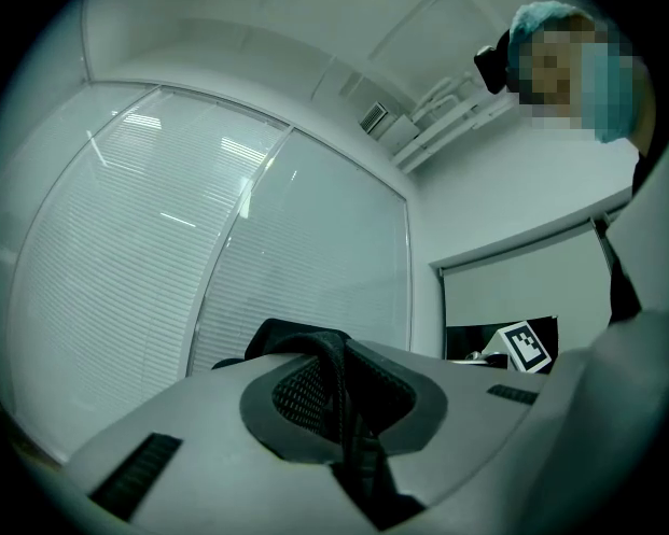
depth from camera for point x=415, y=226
~1.405 m.
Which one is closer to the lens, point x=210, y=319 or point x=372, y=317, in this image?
Point x=210, y=319.
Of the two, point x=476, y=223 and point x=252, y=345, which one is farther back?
Point x=476, y=223.
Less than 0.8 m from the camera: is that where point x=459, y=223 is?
No.
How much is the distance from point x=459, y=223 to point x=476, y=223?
~0.160 m.
